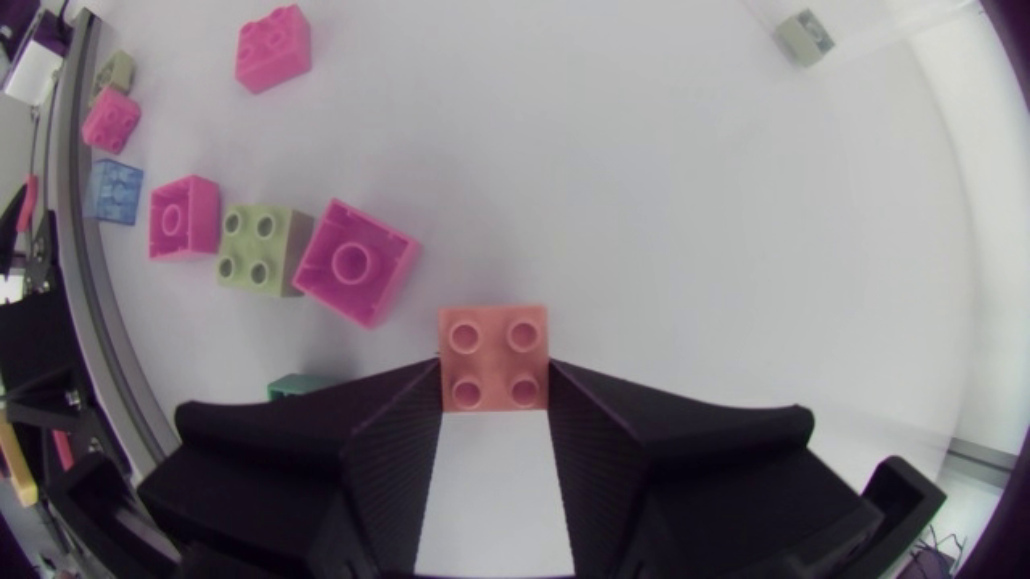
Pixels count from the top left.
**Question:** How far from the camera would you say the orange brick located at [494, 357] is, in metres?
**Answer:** 0.099 metres.

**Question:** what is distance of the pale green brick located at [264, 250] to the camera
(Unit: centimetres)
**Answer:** 10.8 centimetres.

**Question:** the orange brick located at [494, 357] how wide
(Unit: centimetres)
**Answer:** 3.0 centimetres.

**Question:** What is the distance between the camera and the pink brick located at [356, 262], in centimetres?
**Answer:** 11.3 centimetres.

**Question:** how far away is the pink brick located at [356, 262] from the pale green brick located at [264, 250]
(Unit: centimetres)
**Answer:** 3.5 centimetres.

